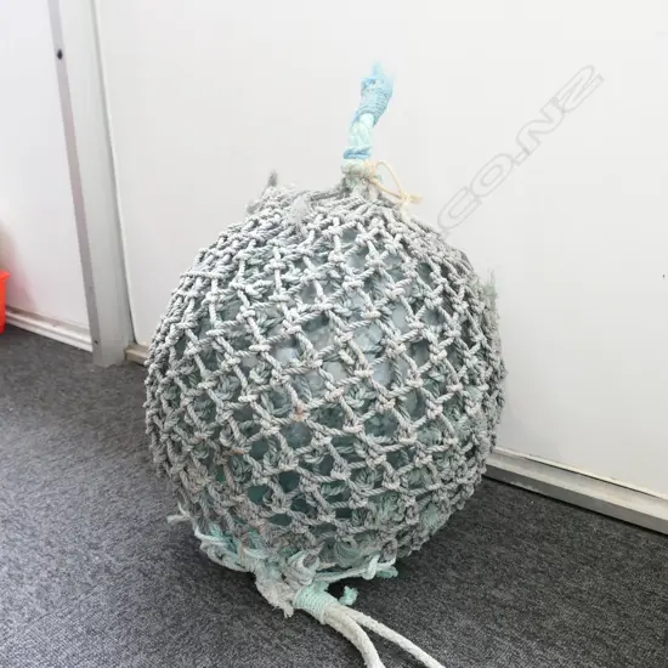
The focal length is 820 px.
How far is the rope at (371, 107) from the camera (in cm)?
95.0
